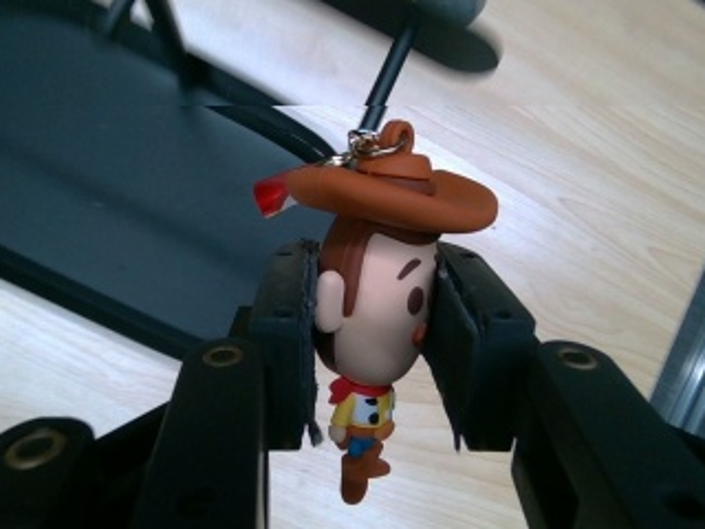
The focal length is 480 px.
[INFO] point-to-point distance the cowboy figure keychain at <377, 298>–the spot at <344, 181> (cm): 2.3
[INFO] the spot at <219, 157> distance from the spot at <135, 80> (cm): 7.0
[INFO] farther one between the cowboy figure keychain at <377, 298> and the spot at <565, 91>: spot at <565, 91>
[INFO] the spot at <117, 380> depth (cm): 29.0
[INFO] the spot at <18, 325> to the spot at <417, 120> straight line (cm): 28.3
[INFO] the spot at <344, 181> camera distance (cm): 8.5
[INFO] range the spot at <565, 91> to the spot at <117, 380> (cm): 35.5
